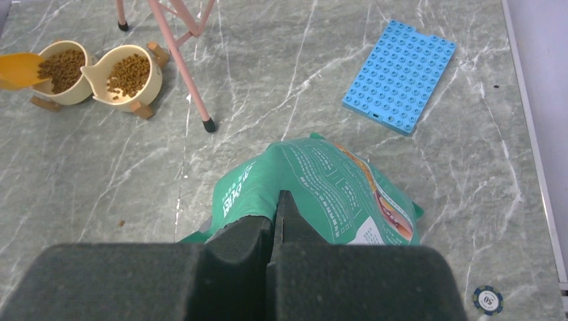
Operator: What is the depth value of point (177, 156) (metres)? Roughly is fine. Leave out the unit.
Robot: 0.55
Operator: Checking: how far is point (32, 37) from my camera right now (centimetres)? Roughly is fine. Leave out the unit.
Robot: 68
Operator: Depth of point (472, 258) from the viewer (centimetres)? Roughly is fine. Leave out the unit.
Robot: 44
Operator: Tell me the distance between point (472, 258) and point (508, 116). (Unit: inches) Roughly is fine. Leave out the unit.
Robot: 10
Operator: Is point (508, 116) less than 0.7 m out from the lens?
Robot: Yes
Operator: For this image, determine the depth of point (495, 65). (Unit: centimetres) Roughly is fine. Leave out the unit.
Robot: 51
